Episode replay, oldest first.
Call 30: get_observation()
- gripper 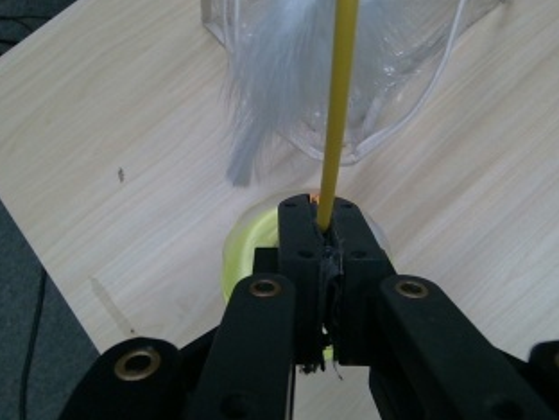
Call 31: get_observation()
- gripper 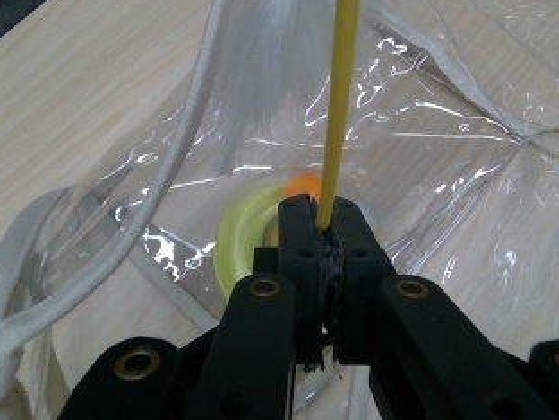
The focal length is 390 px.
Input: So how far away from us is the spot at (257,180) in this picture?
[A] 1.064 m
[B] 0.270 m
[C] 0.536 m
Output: [B] 0.270 m
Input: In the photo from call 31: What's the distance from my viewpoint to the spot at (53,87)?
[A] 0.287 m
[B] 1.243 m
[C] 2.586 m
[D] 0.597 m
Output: [A] 0.287 m
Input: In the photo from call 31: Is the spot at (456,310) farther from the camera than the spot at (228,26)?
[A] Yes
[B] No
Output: [B] No
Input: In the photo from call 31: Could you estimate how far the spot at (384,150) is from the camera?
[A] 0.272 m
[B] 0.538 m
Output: [A] 0.272 m
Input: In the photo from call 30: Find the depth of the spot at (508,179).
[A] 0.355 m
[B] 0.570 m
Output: [A] 0.355 m
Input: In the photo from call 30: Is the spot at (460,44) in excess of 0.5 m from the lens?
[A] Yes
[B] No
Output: [B] No
